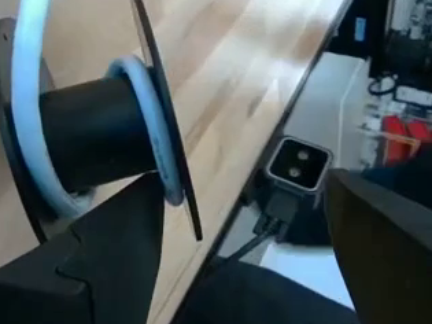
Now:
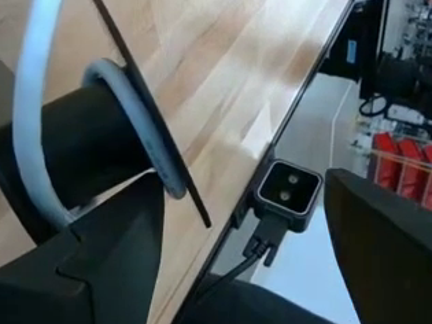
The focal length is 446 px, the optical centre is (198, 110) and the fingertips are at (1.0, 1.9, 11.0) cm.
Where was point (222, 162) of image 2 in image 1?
[230, 140]
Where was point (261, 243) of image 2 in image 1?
[271, 220]
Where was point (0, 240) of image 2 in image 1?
[6, 215]
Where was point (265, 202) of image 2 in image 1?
[275, 179]
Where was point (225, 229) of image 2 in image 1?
[234, 208]
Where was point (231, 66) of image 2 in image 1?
[237, 42]
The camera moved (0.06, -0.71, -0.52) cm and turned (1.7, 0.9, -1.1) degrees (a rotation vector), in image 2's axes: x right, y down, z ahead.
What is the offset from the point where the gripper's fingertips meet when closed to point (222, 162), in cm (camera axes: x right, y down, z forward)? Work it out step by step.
Same point in image 1: (230, 140)
Lens distortion: small
Without the rotation = (230, 140) rotated by (-1.7, -0.9, 1.1) degrees = (222, 154)
Shift in y = 154 - 162 = -8 px, too small to triangulate
Depth: about 31.8 cm
Right of the camera = (x - centre x) * depth / focal length = (222 - 198) * 31.8 / 446 = 1.7 cm
Down from the camera = (y - centre y) * depth / focal length = (162 - 110) * 31.8 / 446 = 3.7 cm
Offset = (right, down, depth) - fingertips = (1.7, 3.7, 31.8) - (1.0, 1.9, 11.0) = (0.7, 1.8, 20.8) cm
Between the fingers? no
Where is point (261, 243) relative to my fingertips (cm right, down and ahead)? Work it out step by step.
Same point in image 1: (271, 220)
Lens distortion: small
Without the rotation = (271, 220) rotated by (-1.7, -0.9, 1.1) degrees = (262, 235)
Shift in y = 235 - 243 = -8 px, too small to triangulate
Depth: about 35.2 cm
Right of the camera = (x - centre x) * depth / focal length = (261 - 198) * 35.2 / 446 = 5.0 cm
Down from the camera = (y - centre y) * depth / focal length = (243 - 110) * 35.2 / 446 = 10.5 cm
Offset = (right, down, depth) - fingertips = (5.0, 10.5, 35.2) - (1.0, 1.9, 11.0) = (4.0, 8.6, 24.2) cm
Between the fingers? no
